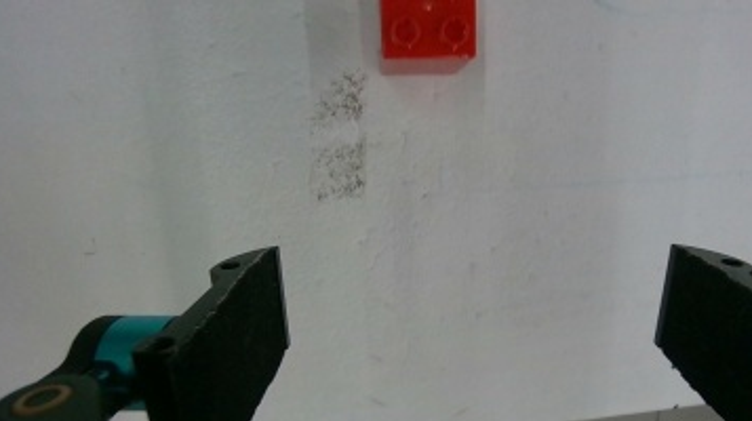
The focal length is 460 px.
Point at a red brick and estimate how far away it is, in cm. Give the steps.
Location: (430, 32)
Opposite edges: (382, 36), (475, 36)
Span in pixels = 475 - 382 = 93 px
True span ≈ 3.1 cm
Depth = focal length × true span / span in pixels = 460 × 3.1 / 93 = 15.3 cm
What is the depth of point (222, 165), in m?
0.191
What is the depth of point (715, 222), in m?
0.221
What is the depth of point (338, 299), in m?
0.210
